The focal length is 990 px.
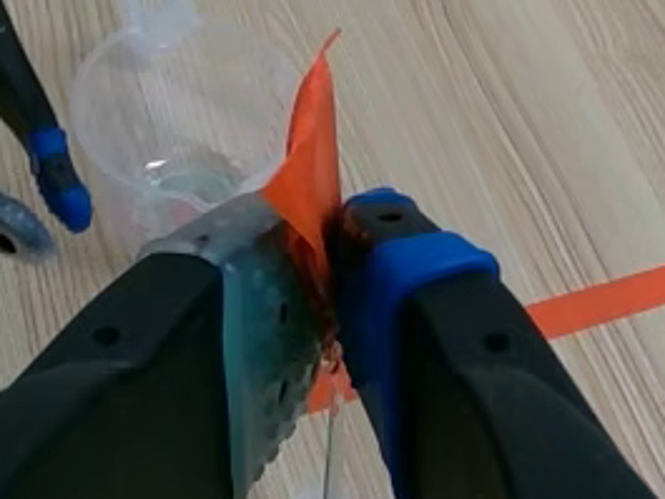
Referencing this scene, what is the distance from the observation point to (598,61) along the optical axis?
561 millimetres

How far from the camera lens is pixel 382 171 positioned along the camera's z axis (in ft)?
1.67

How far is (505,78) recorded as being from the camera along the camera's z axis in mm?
547

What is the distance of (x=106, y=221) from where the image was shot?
47.8cm

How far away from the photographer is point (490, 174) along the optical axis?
51.7 cm

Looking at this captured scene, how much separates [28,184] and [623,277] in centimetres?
29.7

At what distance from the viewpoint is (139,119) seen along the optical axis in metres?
0.51

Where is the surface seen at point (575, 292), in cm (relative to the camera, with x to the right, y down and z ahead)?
(12.3, 2.1, 49.0)

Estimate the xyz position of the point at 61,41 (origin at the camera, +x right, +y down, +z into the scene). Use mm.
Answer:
(-140, -109, 522)

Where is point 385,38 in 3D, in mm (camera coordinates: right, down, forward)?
(30, -119, 549)

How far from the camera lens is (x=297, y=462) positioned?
1.431ft

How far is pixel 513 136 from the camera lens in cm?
52.9

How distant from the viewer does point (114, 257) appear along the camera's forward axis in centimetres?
47.0
